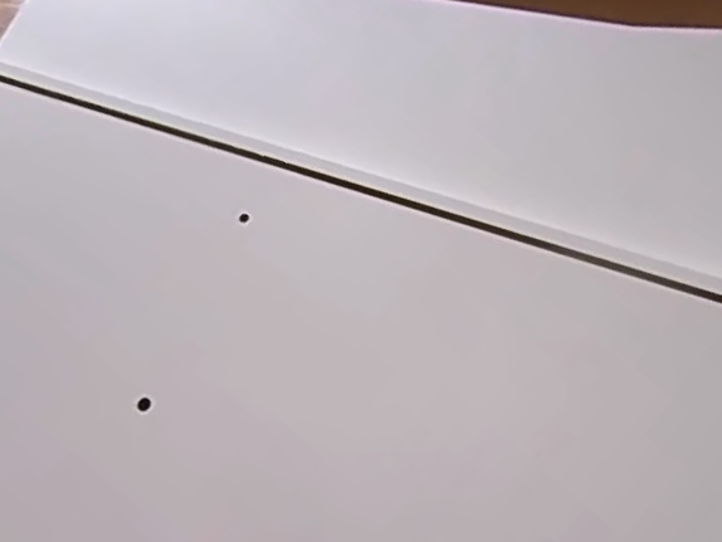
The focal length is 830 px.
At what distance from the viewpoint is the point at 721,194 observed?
0.51m

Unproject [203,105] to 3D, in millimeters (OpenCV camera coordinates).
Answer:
(-92, -101, 501)

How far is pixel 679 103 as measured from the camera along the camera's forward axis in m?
0.49

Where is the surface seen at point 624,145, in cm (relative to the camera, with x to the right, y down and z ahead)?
(17.2, -8.2, 51.9)

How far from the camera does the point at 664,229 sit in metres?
0.53

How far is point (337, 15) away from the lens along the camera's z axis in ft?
1.58

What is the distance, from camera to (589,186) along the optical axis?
1.751ft

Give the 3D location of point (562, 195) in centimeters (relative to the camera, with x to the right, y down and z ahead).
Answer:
(13.6, -5.1, 54.0)

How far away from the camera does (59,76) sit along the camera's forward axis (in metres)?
0.48

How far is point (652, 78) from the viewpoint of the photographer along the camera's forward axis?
492 millimetres

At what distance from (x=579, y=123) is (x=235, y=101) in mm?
217

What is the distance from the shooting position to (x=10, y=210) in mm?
508

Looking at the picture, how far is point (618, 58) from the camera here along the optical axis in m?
0.49
